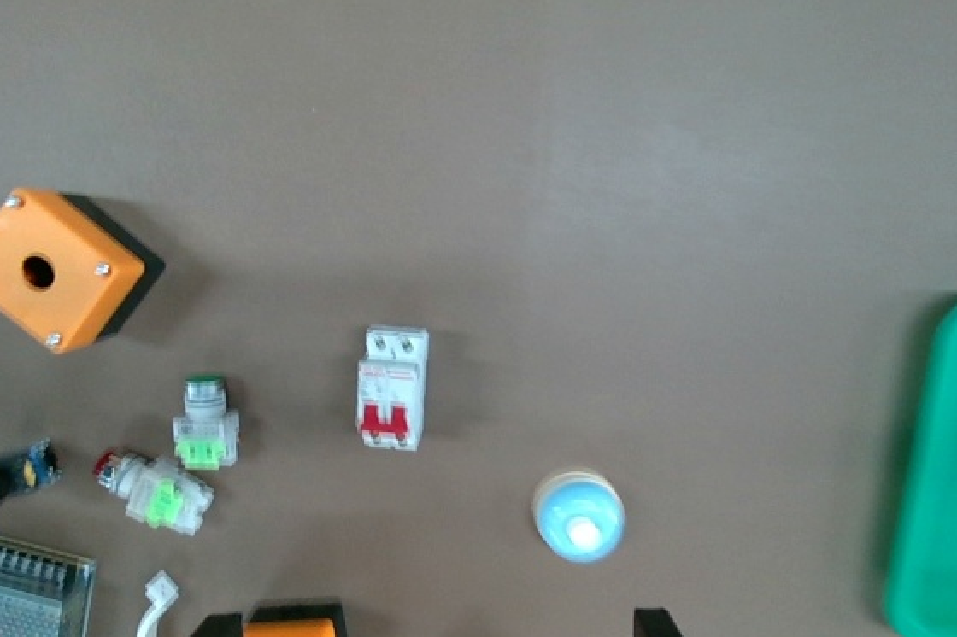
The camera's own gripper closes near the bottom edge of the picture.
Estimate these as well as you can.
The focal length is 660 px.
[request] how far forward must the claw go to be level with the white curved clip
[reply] Approximately 343 mm.
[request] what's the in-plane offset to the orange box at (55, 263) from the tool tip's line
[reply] Move 253 mm left and 104 mm up to align with the orange box at (55, 263).
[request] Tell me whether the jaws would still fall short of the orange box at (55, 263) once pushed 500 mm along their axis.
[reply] No.
